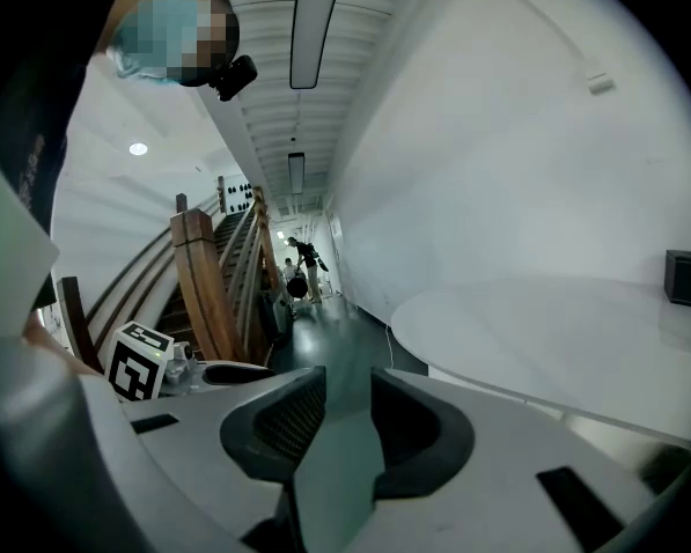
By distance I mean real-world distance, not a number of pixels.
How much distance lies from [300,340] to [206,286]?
1.752 m

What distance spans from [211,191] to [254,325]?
447.8cm

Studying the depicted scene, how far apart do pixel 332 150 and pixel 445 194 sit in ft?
7.428

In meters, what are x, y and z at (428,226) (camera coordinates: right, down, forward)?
(0.514, -0.314, 1.006)

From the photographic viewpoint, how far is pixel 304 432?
7.7cm

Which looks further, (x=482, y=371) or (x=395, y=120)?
(x=395, y=120)

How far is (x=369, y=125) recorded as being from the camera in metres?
1.289

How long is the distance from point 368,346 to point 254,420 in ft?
6.265

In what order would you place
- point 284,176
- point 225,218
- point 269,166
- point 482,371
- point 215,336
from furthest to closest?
1. point 225,218
2. point 284,176
3. point 269,166
4. point 215,336
5. point 482,371

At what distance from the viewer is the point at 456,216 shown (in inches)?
30.84

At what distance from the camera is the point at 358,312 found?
9.540 ft

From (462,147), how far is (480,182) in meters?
0.195

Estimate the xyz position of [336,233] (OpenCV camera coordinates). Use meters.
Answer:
(-0.188, -0.886, 3.511)

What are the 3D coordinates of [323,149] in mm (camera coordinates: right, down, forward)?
(-325, -1893, 2286)

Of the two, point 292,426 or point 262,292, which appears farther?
point 262,292

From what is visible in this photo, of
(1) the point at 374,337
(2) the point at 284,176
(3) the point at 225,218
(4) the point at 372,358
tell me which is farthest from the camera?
(3) the point at 225,218

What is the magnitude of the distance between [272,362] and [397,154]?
229.1 cm

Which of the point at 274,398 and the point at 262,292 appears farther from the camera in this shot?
the point at 262,292

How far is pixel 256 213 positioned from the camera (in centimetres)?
241.2

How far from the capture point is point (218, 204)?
401.5 cm

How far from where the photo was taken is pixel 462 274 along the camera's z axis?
828 mm

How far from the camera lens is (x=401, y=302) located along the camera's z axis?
1.565 meters

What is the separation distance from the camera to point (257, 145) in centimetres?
183.1
